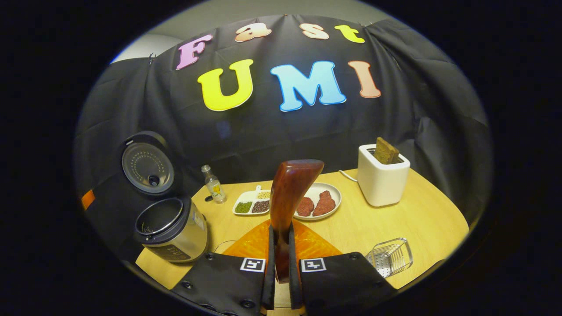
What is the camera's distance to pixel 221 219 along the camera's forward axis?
0.484 m

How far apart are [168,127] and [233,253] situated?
3.181 feet

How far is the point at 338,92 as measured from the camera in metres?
0.651

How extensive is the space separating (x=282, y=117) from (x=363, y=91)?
0.542m

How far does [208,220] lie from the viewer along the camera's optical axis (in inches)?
19.18

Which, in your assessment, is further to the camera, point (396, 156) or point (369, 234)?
point (396, 156)

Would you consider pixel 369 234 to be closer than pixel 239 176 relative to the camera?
Yes

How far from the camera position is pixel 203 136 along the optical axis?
71.4cm

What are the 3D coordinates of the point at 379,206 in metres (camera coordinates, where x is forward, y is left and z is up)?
(0.360, -0.328, -0.174)

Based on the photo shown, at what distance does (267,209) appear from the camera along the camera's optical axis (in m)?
0.491

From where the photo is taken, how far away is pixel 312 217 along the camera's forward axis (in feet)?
1.258

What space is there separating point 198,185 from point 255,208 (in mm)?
566

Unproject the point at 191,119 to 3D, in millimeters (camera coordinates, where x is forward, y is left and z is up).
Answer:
(671, 532, 282)

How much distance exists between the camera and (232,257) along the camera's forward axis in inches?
2.44

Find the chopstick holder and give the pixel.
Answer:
(390, 256)

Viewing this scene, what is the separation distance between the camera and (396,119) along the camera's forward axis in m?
0.657

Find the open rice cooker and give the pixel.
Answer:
(171, 228)

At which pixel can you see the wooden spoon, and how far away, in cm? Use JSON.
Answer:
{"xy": [290, 193], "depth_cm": 9.0}

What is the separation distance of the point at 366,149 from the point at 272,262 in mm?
525

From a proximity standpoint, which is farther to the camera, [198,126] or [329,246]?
[198,126]
